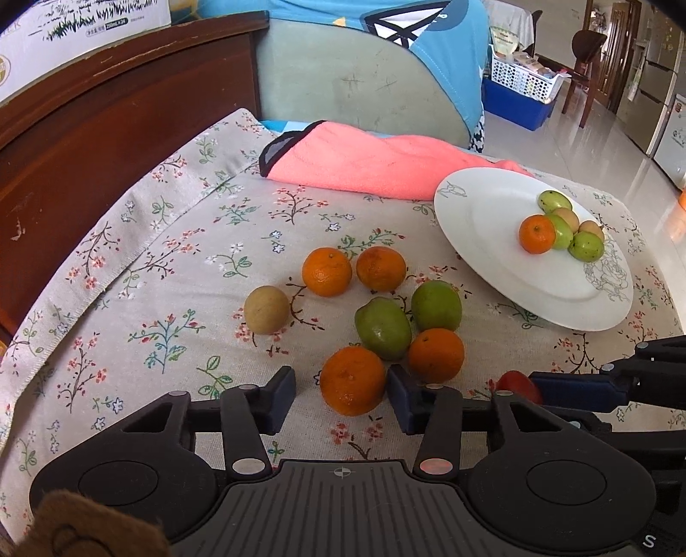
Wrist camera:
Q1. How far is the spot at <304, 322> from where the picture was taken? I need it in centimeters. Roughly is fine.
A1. I'd estimate 19 centimeters.

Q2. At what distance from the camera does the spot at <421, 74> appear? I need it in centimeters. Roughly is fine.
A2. That's 33 centimeters.

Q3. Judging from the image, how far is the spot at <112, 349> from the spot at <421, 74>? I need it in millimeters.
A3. Somewhere around 435 millimeters.

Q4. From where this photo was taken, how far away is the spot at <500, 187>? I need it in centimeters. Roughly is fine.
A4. Depth: 29 centimeters.

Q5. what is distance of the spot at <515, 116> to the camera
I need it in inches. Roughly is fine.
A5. Somewhere near 54 inches.

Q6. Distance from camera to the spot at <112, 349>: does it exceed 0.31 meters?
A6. No

